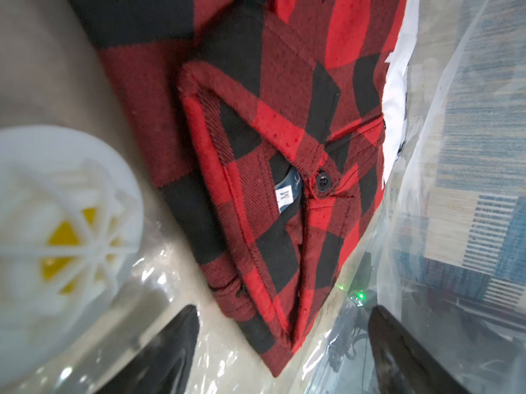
Can you confirm the darker plaid garment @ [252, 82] lies to the right of the end effector? Reply YES or NO. NO
What's the forward offset of the darker plaid garment from the fingertips along the tool axis in cm? A rough figure will do. 3
In the robot's wrist image, does the tool tip move up or down to aim at the darker plaid garment? up
